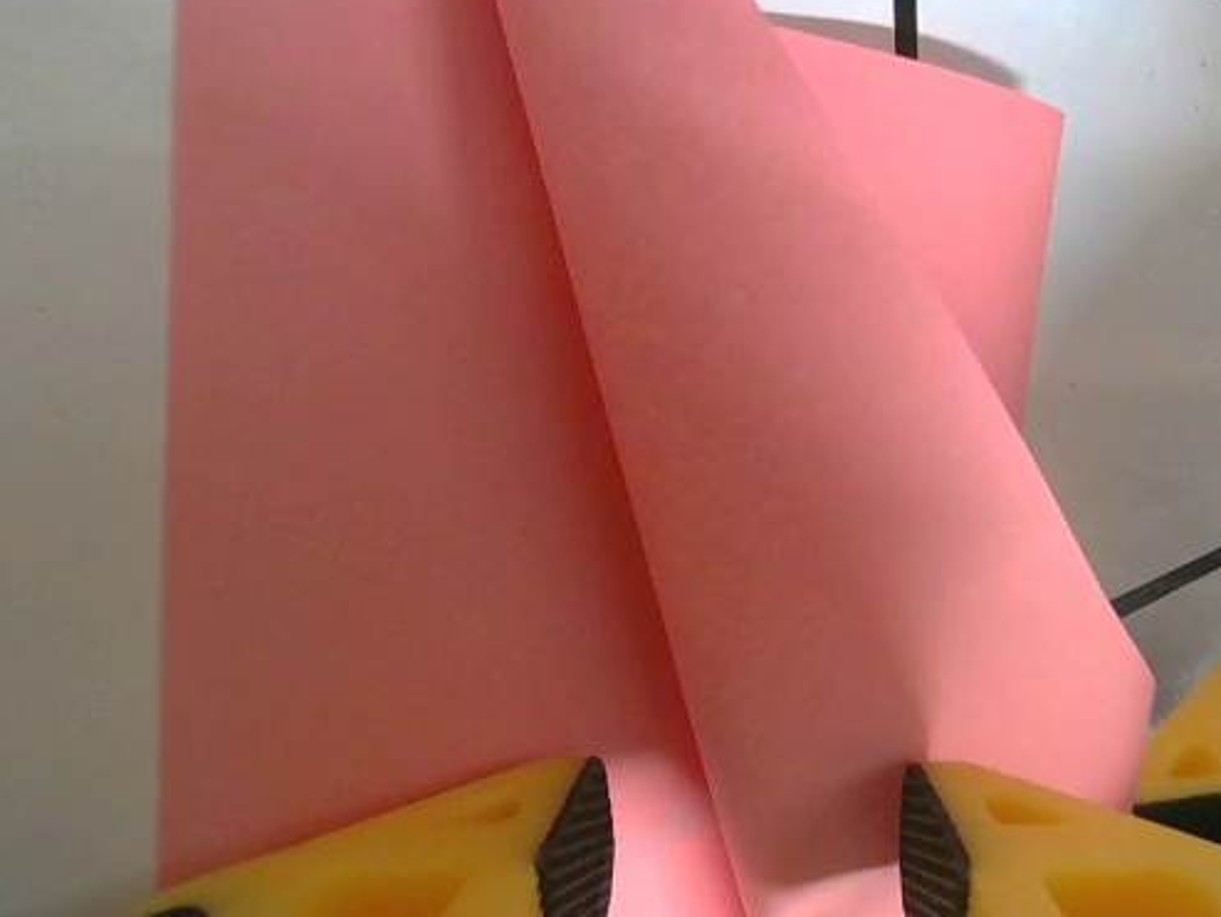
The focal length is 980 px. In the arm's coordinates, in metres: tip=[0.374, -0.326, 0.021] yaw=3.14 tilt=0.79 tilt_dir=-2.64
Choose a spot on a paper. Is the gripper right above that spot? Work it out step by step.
Paper: at (663, 502)
Going straight down, the gripper lands at: (706, 778)
Error right in the image ≈ -0.005 m
Error up in the image ≈ 0.029 m
Image right, in the arm's axes = (cos(yaw), sin(yaw)) = (cos(3.14), sin(3.14)) = (-1.000, 0.002)
Image up, in the arm's axes = (-sin(yaw), cos(yaw)) = (-0.002, -1.000)
Move = error right * image right + error up * image up = -0.005 * (-1.000, 0.002) + 0.029 * (-0.002, -1.000) = (0.005, -0.029) m
New position = tip + move = (0.374, -0.326) + (0.005, -0.029) = (0.379, -0.355) m
Length of the move = sqrt(0.005^2 + (-0.029)^2) = 0.029 m
Lined up (within 0.02 m)? 0.029 >= 0.02, so no
